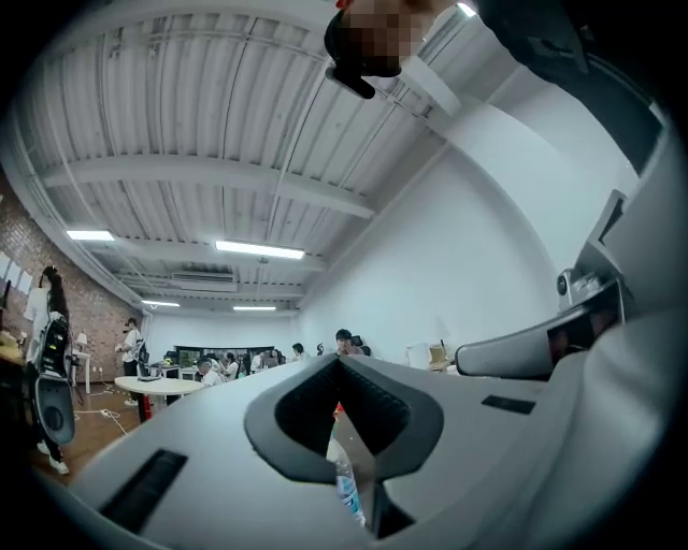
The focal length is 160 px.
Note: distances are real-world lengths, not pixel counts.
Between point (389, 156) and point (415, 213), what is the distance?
84.1 centimetres

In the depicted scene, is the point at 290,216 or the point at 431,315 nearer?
the point at 431,315

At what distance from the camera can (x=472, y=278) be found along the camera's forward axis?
4.224ft

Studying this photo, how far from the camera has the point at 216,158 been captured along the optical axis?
1.37m

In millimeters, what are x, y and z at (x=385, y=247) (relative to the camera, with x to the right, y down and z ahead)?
(619, -361, 2291)

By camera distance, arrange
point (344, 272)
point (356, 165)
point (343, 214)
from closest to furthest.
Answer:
1. point (356, 165)
2. point (343, 214)
3. point (344, 272)

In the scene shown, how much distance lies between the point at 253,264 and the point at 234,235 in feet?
2.12

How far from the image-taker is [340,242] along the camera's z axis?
3.17 meters

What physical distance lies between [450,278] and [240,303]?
524.3 centimetres

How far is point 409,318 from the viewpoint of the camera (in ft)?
6.15

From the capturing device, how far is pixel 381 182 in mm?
2200

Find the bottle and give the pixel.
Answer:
(346, 489)

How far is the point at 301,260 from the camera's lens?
3.46m

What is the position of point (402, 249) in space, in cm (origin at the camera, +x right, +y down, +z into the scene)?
(77.8, -29.6, 202.5)

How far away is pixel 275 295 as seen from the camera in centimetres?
454.0

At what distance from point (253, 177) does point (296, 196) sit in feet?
1.75

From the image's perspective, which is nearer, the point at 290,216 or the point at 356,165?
the point at 356,165

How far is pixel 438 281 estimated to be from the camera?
1.60 metres
